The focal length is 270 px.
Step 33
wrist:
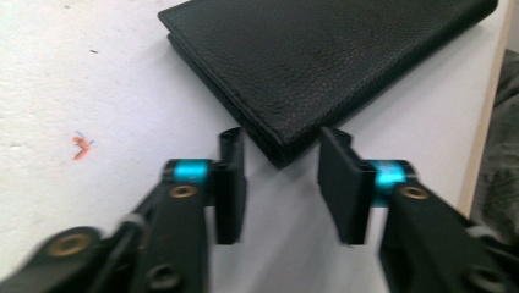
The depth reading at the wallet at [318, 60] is 4.9 in.
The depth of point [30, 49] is 5.2 in.
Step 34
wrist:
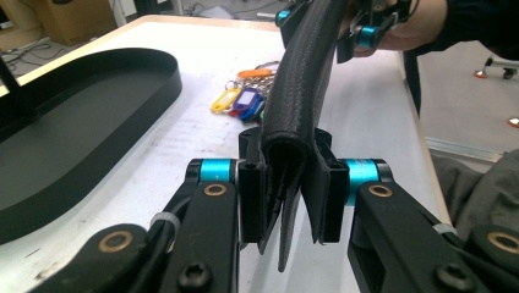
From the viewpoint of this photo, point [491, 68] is 75.1 in away.
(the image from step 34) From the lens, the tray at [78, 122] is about 11.6 in away.
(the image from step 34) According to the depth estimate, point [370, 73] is 14.8 in from the camera.
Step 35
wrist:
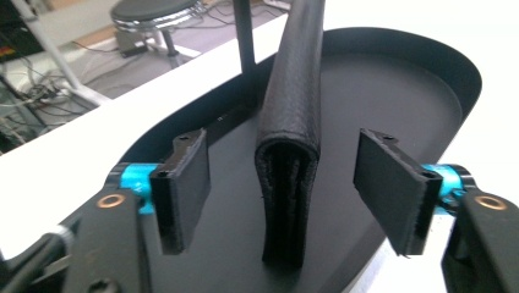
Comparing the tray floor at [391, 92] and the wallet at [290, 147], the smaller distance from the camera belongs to the wallet.
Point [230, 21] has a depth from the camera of 81.6 in.
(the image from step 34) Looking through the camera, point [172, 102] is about 12.6 in away.
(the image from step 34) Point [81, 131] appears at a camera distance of 11.2 in.
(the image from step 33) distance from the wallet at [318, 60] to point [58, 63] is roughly 5.0 in
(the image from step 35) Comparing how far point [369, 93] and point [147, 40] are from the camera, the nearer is point [369, 93].
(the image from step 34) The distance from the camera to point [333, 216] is 3.2 in.
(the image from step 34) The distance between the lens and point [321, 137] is 3.9 in.
